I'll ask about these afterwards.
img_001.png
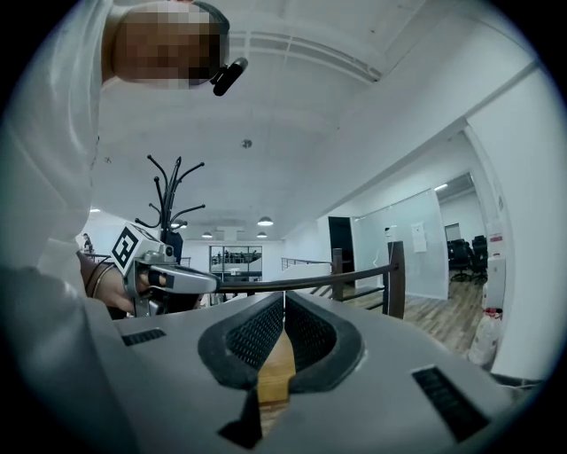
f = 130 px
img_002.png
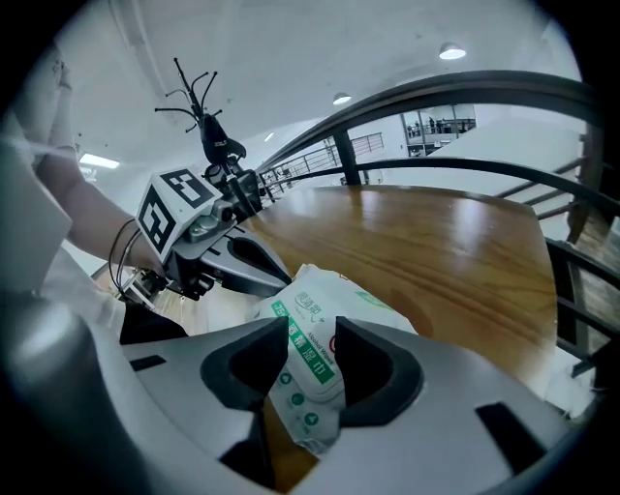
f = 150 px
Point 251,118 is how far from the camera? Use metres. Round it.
That's 3.2m.
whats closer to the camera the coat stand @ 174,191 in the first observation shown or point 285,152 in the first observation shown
The closer one is the coat stand @ 174,191 in the first observation shown.
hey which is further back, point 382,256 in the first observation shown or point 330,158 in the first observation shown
Point 382,256 in the first observation shown sits farther back.
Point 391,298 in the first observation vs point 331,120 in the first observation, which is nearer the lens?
Point 391,298 in the first observation is closer.
